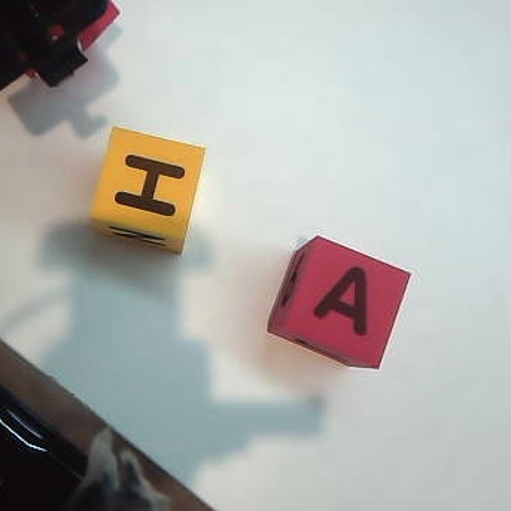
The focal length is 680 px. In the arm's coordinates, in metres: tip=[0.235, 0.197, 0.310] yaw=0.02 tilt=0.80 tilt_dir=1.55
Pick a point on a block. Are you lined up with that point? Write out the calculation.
Block: at (341, 295)
Where the gripper would land, going straight down: (146, 408)
Offset right in the picture: about 0.096 m
Offset up in the picture: about 0.057 m
Picture right, in the arm's axes = (cos(yaw), sin(yaw)) = (cos(0.02), sin(0.02)) = (1.000, 0.020)
Picture up, in the arm's axes = (-sin(yaw), cos(yaw)) = (-0.020, 1.000)
Move = offset right * picture right + offset up * picture up = 0.096 * (1.000, 0.020) + 0.057 * (-0.020, 1.000) = (0.095, 0.059) m
Target = tip + move = (0.235, 0.197) + (0.095, 0.059) = (0.330, 0.256) m
Length of the move = sqrt(0.095^2 + 0.059^2) = 0.112 m
Lined up (within 0.02 m)? 0.112 >= 0.02, so no
